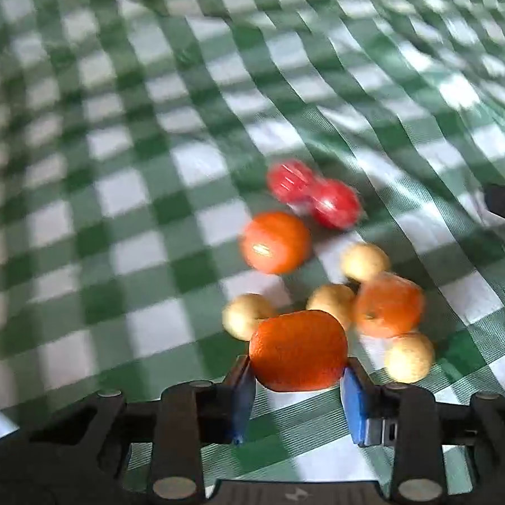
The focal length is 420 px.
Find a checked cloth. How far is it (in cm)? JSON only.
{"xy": [88, 116], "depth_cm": 31.7}
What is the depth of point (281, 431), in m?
0.193
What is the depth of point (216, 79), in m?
0.350
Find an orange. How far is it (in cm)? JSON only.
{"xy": [298, 352], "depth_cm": 13.1}
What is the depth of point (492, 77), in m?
0.369
